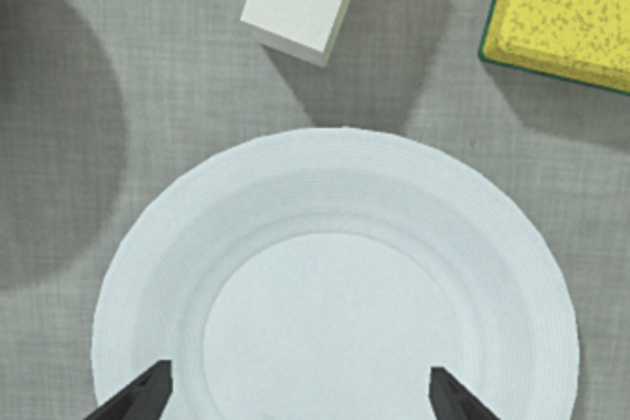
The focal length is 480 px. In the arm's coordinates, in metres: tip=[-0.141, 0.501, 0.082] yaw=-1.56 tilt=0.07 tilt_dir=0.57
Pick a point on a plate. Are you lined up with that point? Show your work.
Plate: pixel (331, 347)
Going straight down, the gripper lands at: (307, 330)
Gap right in the image ≈ 0.009 m
Gap up in the image ≈ -0.006 m
Image right, in the arm's axes = (cos(yaw), sin(yaw)) = (cos(-1.56), sin(-1.56)) = (0.011, -1.000)
Image up, in the arm's axes = (-sin(yaw), cos(yaw)) = (1.000, 0.011)
Move = gap right · image right + gap up · image up = 0.009 · (0.011, -1.000) + (-0.006) · (1.000, 0.011) = (-0.006, -0.009) m
Goal = tip + move = (-0.141, 0.501) + (-0.006, -0.009) = (-0.147, 0.492) m
Length of the move = √((-0.006)² + (-0.009)²) = 0.011 m
Lined up (within 0.02 m)? 0.011 < 0.02, so yes
